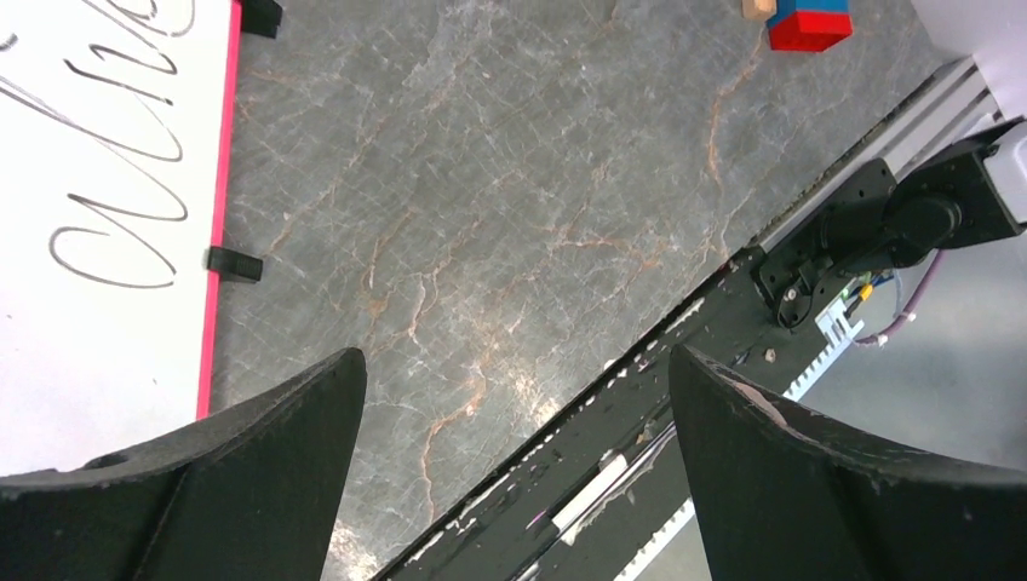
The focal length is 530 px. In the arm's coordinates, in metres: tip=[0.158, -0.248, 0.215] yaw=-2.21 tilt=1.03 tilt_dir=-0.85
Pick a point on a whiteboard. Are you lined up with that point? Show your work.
Whiteboard: at (115, 67)
Where the gripper would land if it went straight down: (415, 356)
Offset right in the picture ≈ -0.151 m
Offset up in the picture ≈ 0.136 m
Picture right, in the arm's axes = (cos(yaw), sin(yaw)) = (cos(-2.21), sin(-2.21)) = (-0.597, -0.803)
Picture up, in the arm's axes = (-sin(yaw), cos(yaw)) = (0.803, -0.597)
Move = offset right × picture right + offset up × picture up = -0.151 × (-0.597, -0.803) + 0.136 × (0.803, -0.597) = (0.199, 0.040) m
New position = tip + move = (0.158, -0.248) + (0.199, 0.040) = (0.357, -0.208) m
Distance to move = √(0.199² + 0.040²) = 0.203 m
Lined up (within 0.02 m)? 0.203 ≥ 0.02, so no
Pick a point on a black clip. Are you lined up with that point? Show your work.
Black clip: at (229, 263)
Where the gripper would land if it went straight down: (415, 356)
Offset right in the picture ≈ -0.105 m
Offset up in the picture ≈ 0.050 m
Picture right, in the arm's axes = (cos(yaw), sin(yaw)) = (cos(-2.21), sin(-2.21)) = (-0.597, -0.803)
Picture up, in the arm's axes = (-sin(yaw), cos(yaw)) = (0.803, -0.597)
Move = offset right × picture right + offset up × picture up = -0.105 × (-0.597, -0.803) + 0.050 × (0.803, -0.597) = (0.103, 0.054) m
New position = tip + move = (0.158, -0.248) + (0.103, 0.054) = (0.261, -0.194) m
Distance to move = √(0.103² + 0.054²) = 0.116 m
Lined up (within 0.02 m)? 0.116 ≥ 0.02, so no
